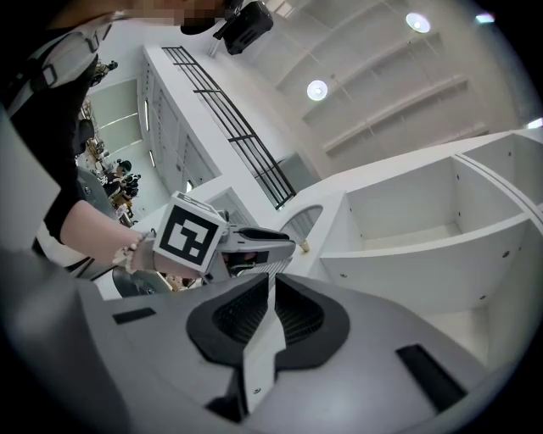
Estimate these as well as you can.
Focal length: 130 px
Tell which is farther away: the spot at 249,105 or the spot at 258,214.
The spot at 249,105.
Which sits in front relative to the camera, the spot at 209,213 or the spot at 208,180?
The spot at 209,213.
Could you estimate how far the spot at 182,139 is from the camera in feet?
7.0 feet.
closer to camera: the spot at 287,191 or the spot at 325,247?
The spot at 325,247.
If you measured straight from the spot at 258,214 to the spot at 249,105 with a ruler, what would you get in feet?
10.2 feet.
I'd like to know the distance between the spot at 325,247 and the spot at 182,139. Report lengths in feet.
10.3 feet.
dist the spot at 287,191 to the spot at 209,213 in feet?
8.8 feet.
